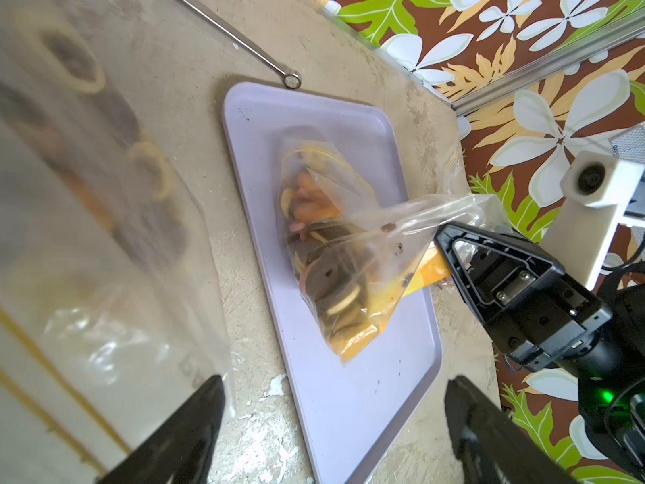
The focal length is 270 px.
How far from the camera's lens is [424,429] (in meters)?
0.386

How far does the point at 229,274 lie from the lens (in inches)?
8.90

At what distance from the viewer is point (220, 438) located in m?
0.207

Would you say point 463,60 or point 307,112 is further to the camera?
point 463,60

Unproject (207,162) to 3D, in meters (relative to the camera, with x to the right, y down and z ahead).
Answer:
(-0.092, -0.061, 0.225)

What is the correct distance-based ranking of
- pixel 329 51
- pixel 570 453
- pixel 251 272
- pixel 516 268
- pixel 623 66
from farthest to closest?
pixel 570 453 > pixel 623 66 > pixel 329 51 > pixel 251 272 > pixel 516 268

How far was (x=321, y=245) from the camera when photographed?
0.213 metres

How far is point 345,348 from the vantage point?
0.186 m

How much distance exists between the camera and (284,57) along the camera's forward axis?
0.967 ft

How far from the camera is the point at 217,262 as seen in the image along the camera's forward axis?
0.723ft

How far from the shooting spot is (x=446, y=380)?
0.448 meters

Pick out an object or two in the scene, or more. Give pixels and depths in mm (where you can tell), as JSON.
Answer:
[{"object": "clear ziploc bag", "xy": [371, 235]}, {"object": "lavender tray", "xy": [350, 398], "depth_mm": 294}, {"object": "cookies", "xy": [329, 272]}]

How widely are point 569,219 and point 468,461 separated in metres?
0.197

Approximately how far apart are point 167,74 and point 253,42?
0.095 m

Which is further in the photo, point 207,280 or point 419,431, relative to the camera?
point 419,431

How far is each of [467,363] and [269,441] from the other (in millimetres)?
439

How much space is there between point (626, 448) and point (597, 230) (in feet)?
0.545

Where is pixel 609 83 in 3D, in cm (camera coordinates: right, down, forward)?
(56.9, -29.4, 50.0)
